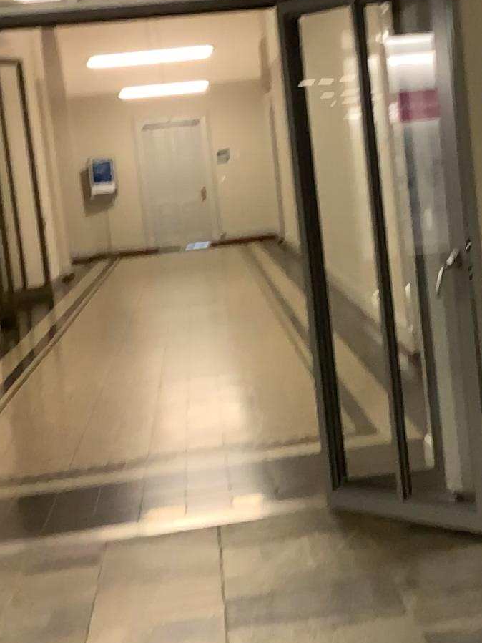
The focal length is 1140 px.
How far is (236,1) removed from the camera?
4.49m

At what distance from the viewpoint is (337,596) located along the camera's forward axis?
389 centimetres

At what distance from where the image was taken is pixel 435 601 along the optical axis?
3.75 m

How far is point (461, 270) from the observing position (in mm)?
4383

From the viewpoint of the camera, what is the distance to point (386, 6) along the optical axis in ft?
13.9

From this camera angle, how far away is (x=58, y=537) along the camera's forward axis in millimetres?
4820
